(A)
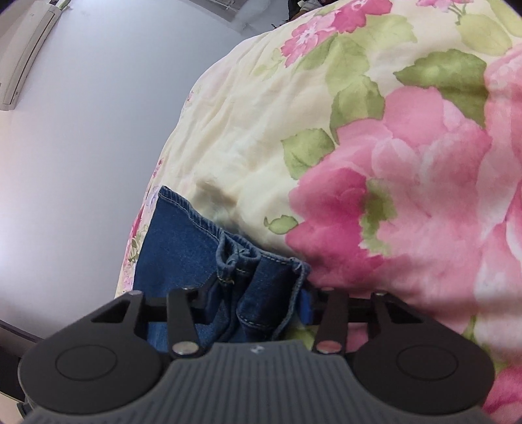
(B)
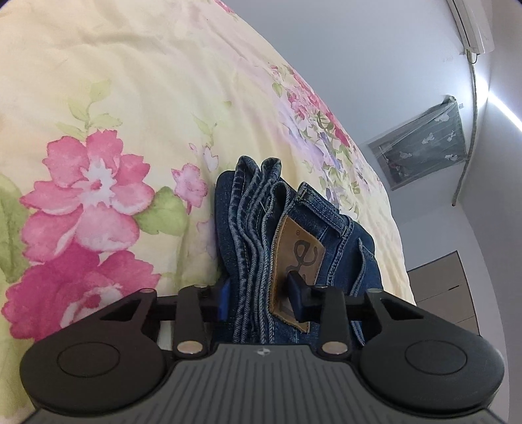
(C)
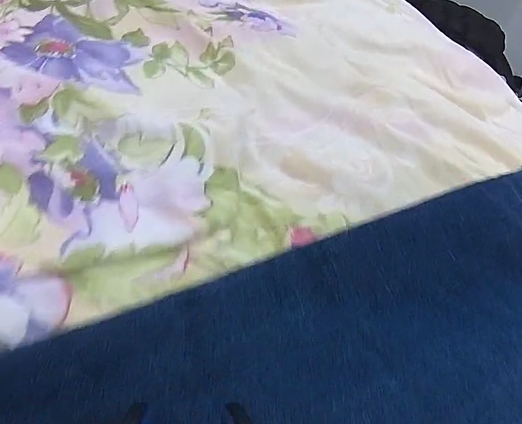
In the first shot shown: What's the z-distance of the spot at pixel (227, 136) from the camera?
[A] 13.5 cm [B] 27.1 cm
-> B
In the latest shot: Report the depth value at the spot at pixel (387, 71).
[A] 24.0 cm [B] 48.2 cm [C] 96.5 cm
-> B
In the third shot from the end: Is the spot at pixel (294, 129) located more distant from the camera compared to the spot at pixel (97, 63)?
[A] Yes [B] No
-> B
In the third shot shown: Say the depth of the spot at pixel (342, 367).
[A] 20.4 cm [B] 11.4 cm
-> A
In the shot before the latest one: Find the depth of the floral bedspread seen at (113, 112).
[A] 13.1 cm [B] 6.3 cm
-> A
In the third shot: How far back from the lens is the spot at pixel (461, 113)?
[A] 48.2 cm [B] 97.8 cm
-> A
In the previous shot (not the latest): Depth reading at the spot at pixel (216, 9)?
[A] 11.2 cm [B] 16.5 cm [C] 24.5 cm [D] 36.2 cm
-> D
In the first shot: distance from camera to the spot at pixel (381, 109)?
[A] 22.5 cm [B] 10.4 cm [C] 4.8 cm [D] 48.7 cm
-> B
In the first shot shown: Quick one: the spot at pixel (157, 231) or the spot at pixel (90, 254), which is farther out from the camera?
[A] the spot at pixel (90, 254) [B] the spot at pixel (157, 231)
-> A
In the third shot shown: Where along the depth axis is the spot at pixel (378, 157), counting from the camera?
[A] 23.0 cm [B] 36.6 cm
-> B
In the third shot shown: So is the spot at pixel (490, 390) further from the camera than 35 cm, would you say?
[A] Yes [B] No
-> B
